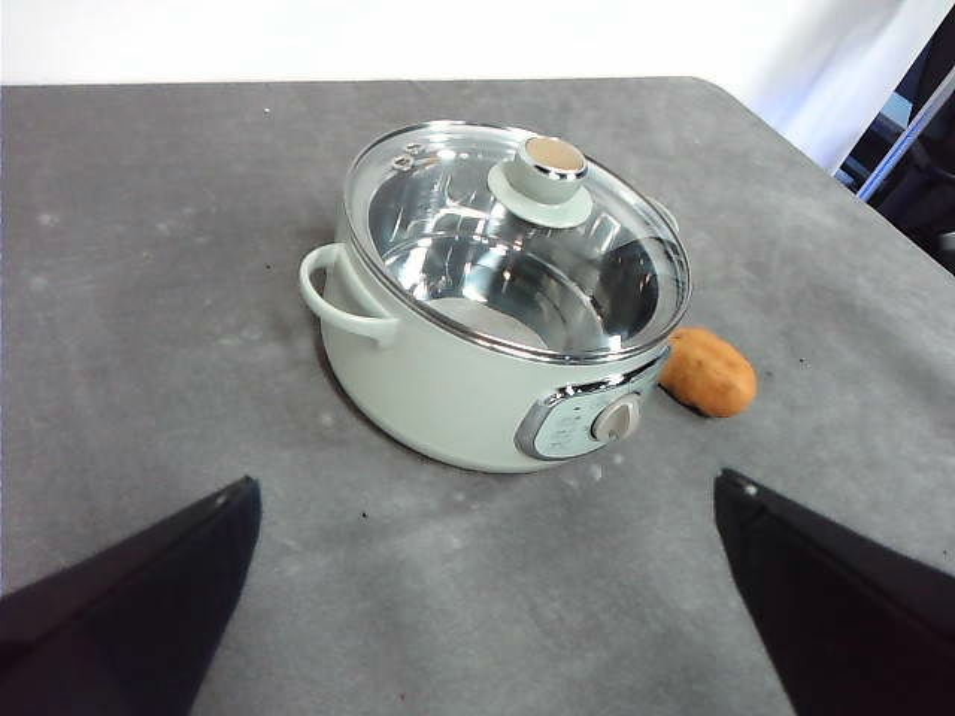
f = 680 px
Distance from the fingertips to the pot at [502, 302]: 44.5 cm.
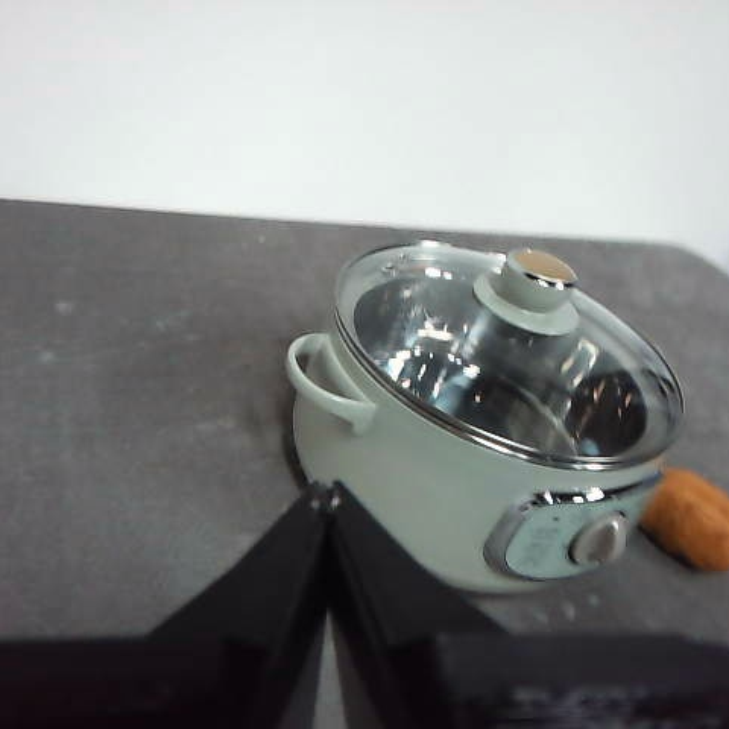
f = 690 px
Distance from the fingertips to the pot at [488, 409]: 44.7 cm.
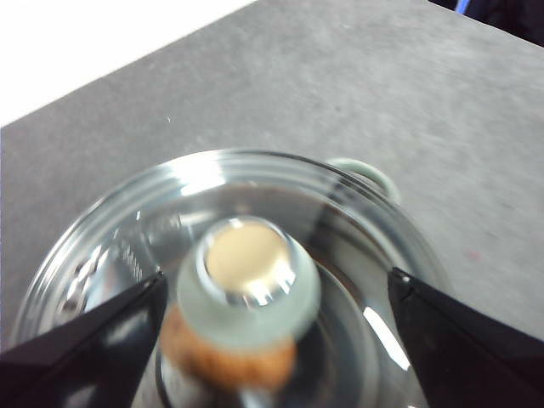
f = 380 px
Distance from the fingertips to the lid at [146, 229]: 15.7 cm.
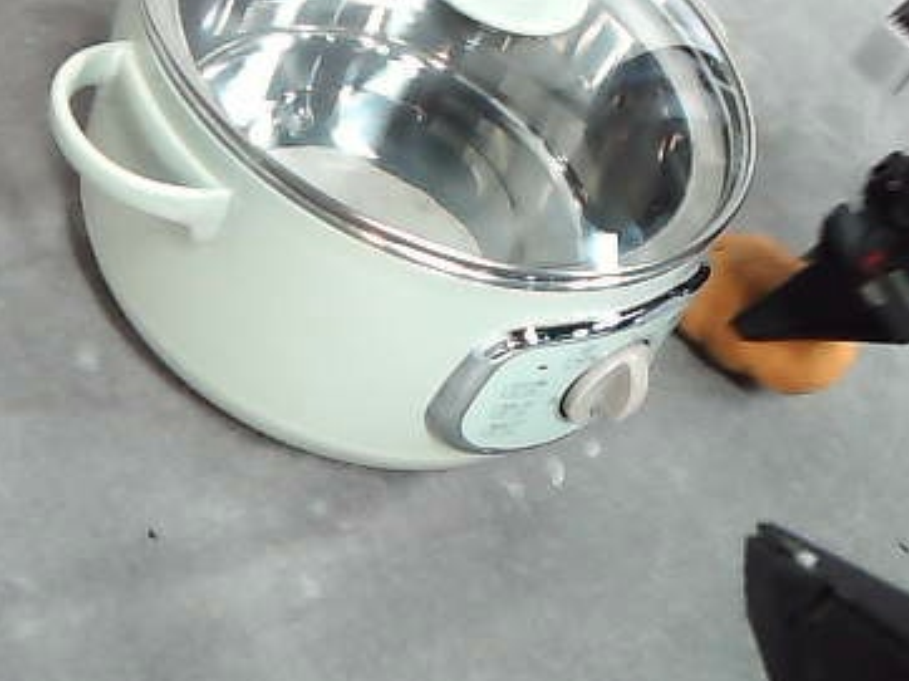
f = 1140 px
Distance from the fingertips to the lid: 41.3 cm.
